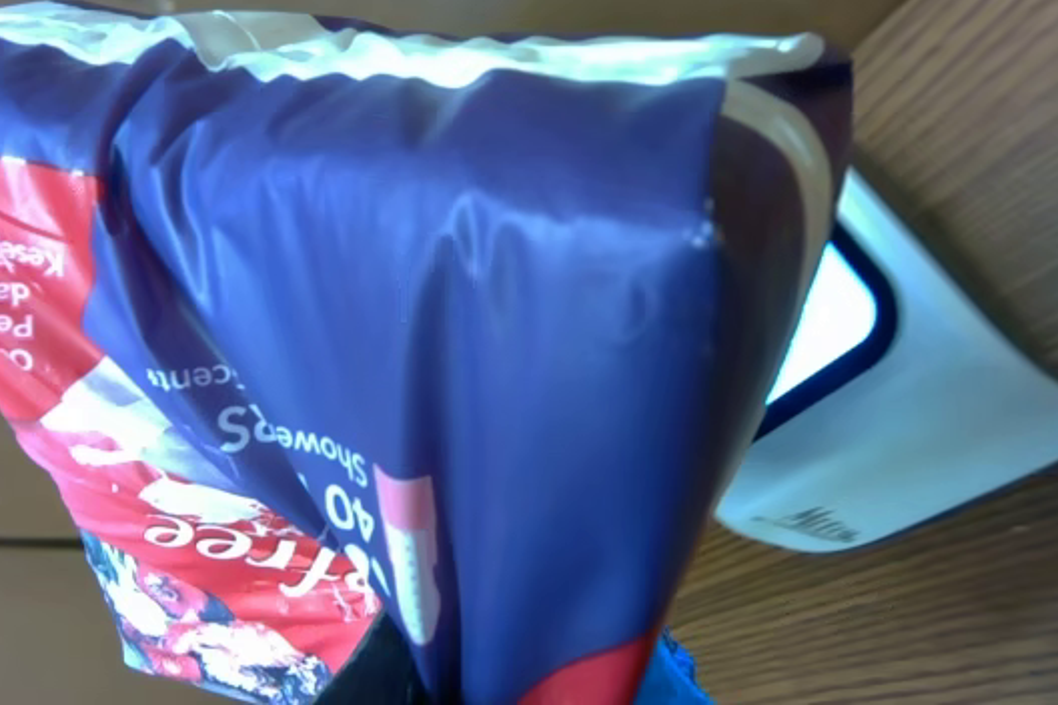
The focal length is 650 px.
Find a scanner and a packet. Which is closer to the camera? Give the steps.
Scanner: pixel (918, 385), depth ~ 14.9 cm
Packet: pixel (437, 327), depth ~ 6.1 cm
Depths: 6.1 < 14.9
Closer: packet
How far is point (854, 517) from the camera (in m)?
0.181
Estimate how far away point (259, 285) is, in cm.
7.1
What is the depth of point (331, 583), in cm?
12.3
